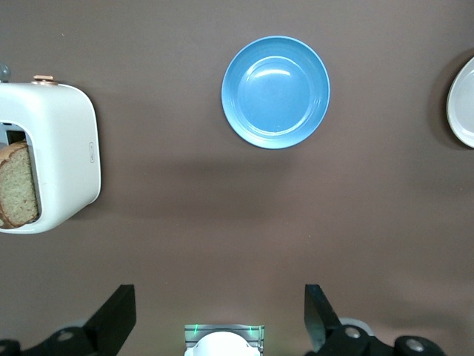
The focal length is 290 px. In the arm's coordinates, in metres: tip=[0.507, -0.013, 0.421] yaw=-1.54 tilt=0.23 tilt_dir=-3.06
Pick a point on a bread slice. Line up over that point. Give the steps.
Bread slice: pixel (18, 204)
Spot straight below the gripper: (230, 144)
Gap right in the picture ≈ -0.291 m
Gap up in the picture ≈ -0.036 m
Picture right, in the arm's axes = (cos(yaw), sin(yaw)) = (cos(-1.54), sin(-1.54)) = (0.031, -1.000)
Picture up, in the arm's axes = (-sin(yaw), cos(yaw)) = (1.000, 0.031)
Move = gap right × picture right + gap up × picture up = -0.291 × (0.031, -1.000) + (-0.036) × (1.000, 0.031) = (-0.045, 0.290) m
New position = tip + move = (0.507, -0.013) + (-0.045, 0.290) = (0.462, 0.277) m
Length of the move = √((-0.045)² + 0.290²) = 0.293 m
Lined up already (within 0.02 m)? 0.293 ≥ 0.02, so no
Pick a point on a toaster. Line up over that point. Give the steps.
Toaster: pixel (45, 113)
Spot straight below the gripper: (230, 144)
Gap right in the picture ≈ -0.259 m
Gap up in the picture ≈ 0.082 m
Picture right, in the arm's axes = (cos(yaw), sin(yaw)) = (cos(-1.54), sin(-1.54)) = (0.031, -1.000)
Picture up, in the arm's axes = (-sin(yaw), cos(yaw)) = (1.000, 0.031)
Move = gap right × picture right + gap up × picture up = -0.259 × (0.031, -1.000) + 0.082 × (1.000, 0.031) = (0.074, 0.262) m
New position = tip + move = (0.507, -0.013) + (0.074, 0.262) = (0.581, 0.249) m
Length of the move = √(0.074² + 0.262²) = 0.272 m
Lined up already (within 0.02 m)? 0.272 ≥ 0.02, so no
